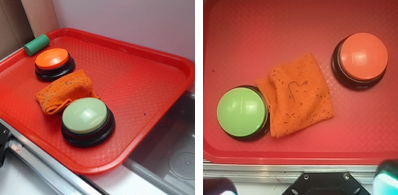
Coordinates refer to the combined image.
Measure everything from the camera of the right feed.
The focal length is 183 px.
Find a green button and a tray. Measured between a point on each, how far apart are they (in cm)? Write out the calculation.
Green button: at (242, 112), depth ~ 25.2 cm
Tray: at (390, 132), depth ~ 29.2 cm
Gap in the image plane ~ 22.7 cm
Depth gap = 29.2 - 25.2 = 4.0 cm
Straight-line distance = sqrt(gap in the image plane**2 + depth gap**2) = sqrt(22.7**2 + 4.0**2) = 23.0 cm
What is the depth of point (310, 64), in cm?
26.9
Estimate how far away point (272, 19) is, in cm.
29.6
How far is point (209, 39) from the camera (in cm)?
29.2
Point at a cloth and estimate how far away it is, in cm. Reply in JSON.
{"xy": [299, 96], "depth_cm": 26.1}
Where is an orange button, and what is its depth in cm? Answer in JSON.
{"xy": [363, 57], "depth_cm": 26.0}
